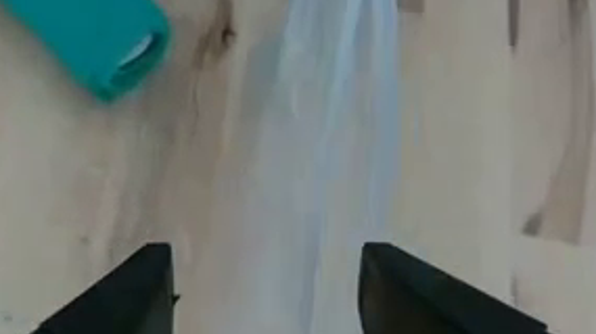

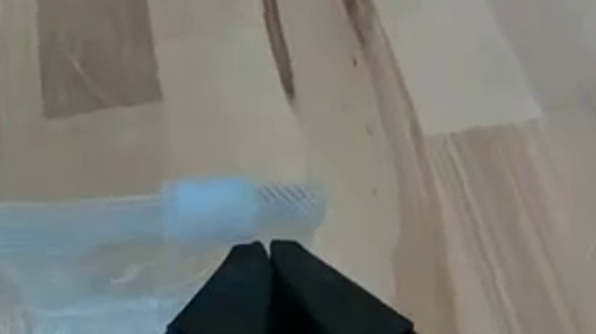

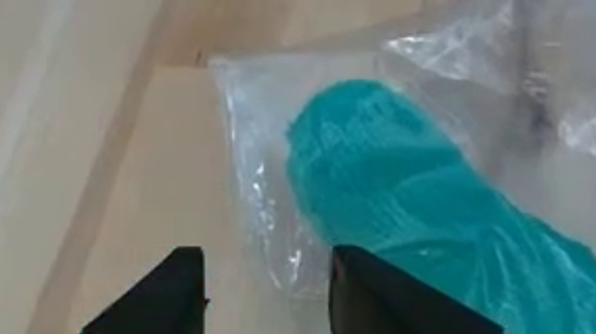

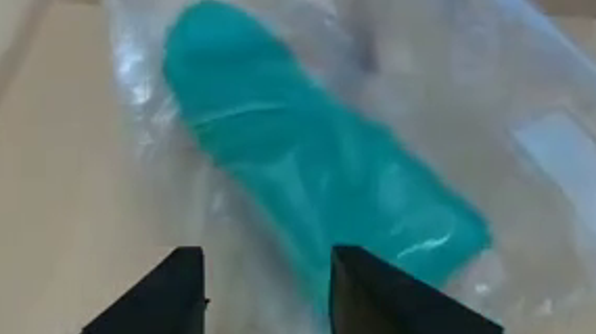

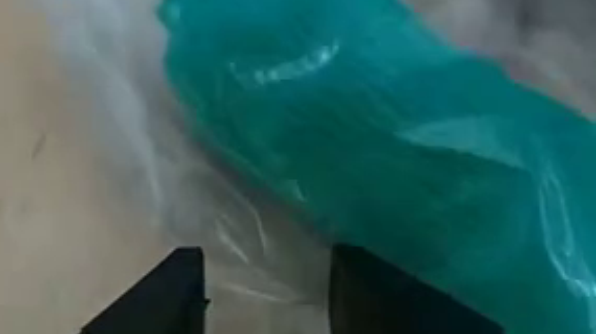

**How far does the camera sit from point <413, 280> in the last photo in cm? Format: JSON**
{"estimate_cm": 9.2}

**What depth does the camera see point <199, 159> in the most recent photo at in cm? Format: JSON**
{"estimate_cm": 12.7}

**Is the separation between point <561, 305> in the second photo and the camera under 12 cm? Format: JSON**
{"estimate": false}

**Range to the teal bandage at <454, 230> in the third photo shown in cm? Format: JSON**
{"estimate_cm": 17.2}

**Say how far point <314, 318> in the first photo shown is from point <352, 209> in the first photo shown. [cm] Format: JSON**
{"estimate_cm": 5.1}

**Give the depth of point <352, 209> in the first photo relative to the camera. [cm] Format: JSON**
{"estimate_cm": 29.9}

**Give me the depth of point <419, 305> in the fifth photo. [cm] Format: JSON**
{"estimate_cm": 8.3}

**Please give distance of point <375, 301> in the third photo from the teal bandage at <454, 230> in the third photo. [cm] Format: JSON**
{"estimate_cm": 9.2}

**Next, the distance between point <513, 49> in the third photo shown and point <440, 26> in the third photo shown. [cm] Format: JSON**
{"estimate_cm": 2.4}

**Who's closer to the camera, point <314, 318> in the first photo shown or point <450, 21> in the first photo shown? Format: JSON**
{"estimate": "point <314, 318> in the first photo shown"}

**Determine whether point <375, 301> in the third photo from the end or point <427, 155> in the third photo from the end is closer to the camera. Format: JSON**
{"estimate": "point <375, 301> in the third photo from the end"}

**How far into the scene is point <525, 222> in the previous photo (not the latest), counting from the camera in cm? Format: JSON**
{"estimate_cm": 22.6}

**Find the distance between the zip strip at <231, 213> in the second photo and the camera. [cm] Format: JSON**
{"estimate_cm": 22.3}

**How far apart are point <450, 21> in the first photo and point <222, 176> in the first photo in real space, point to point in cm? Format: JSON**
{"estimate_cm": 14.5}

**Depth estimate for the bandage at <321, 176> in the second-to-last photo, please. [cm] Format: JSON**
{"estimate_cm": 19.5}

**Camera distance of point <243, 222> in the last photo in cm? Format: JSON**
{"estimate_cm": 12.4}

